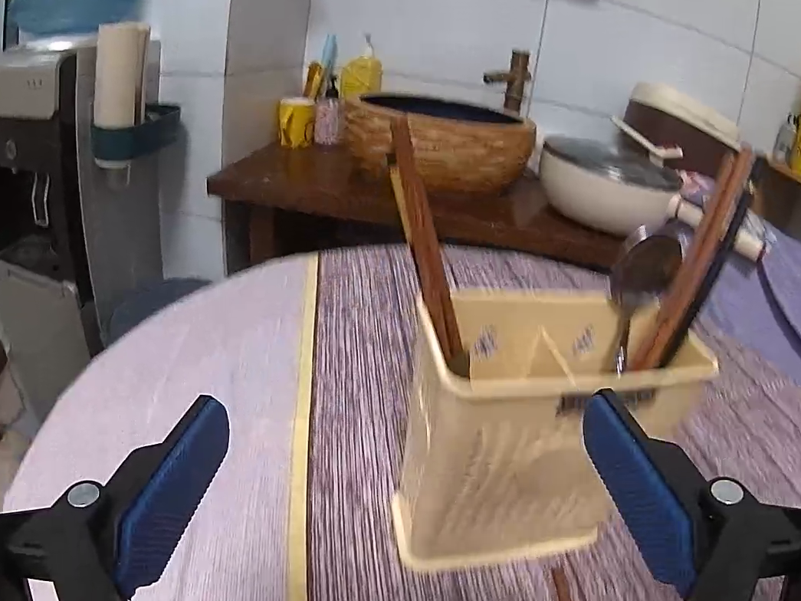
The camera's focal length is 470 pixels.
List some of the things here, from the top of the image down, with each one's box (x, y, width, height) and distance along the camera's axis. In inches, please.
brown wooden sink basin: [345, 93, 191, 100]; 29.8 in
yellow cup: [278, 97, 37, 52]; 40.3 in
brown wooden chopstick: [389, 117, 79, 259]; 8.0 in
white cooking pot: [539, 136, 143, 100]; 28.8 in
brown wooden chopstick: [629, 146, 125, 225]; 8.3 in
metal spoon: [609, 227, 73, 148]; 8.7 in
beige plastic utensil holder: [392, 291, 326, 281]; 7.4 in

